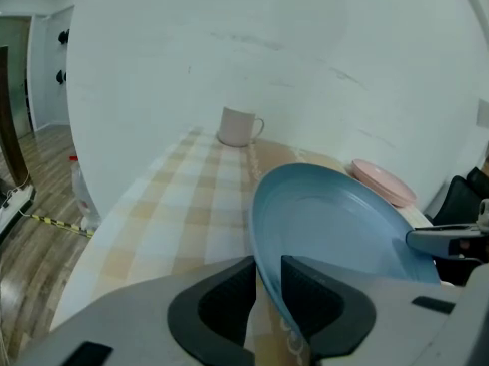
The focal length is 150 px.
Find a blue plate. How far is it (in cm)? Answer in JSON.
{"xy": [308, 211], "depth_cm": 18.3}
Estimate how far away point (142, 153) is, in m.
0.45
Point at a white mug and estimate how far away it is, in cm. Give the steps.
Location: (235, 131)
Opposite edges: (237, 146), (244, 112)
Size in pixels = √((244 − 237)² + (146 − 112)²) = 35 px
Real size ≈ 8.7 cm
Depth = focal length × real size / size in pixels = 150 × 8.7 / 35 = 37.3 cm
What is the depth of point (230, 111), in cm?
32.9
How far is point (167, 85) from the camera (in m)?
0.35
